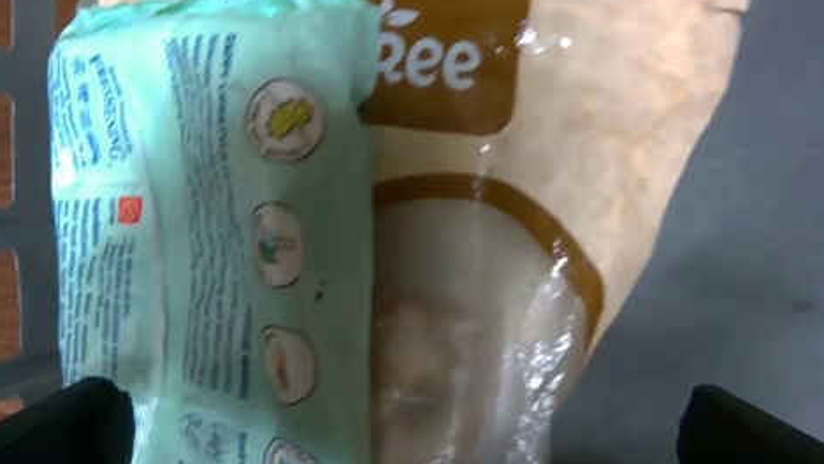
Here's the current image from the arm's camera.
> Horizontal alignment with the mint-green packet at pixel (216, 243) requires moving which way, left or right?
Left
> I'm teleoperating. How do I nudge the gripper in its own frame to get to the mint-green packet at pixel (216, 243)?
Left: 30 mm; up: 25 mm; forward: 13 mm
